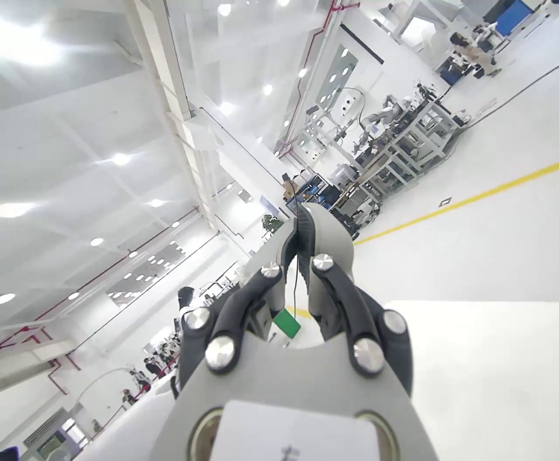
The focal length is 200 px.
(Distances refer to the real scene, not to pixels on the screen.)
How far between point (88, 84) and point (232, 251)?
5.045 metres

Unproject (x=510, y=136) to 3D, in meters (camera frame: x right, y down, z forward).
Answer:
(2.355, -0.870, 2.137)

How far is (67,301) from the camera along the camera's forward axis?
5015 mm

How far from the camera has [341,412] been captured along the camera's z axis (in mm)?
48

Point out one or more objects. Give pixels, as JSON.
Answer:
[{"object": "thin black zip tie", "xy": [298, 261]}]

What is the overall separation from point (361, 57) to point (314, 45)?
133.7 cm

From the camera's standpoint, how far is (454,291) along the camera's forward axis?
1.290 meters

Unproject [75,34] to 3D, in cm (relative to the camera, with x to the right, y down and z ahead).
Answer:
(-310.3, -255.1, 268.1)

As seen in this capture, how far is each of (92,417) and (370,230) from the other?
732.0 cm

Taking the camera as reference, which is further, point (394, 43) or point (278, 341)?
point (394, 43)

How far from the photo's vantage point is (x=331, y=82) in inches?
230.60

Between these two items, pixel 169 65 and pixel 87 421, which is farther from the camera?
pixel 87 421

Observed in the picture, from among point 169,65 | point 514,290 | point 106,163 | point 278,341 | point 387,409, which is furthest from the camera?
point 106,163

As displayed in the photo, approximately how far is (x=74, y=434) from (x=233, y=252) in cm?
500.3

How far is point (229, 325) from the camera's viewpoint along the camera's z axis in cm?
6.4

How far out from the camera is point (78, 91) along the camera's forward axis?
120.82 inches

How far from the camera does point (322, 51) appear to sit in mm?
5403

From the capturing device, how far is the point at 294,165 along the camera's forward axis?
668.8cm
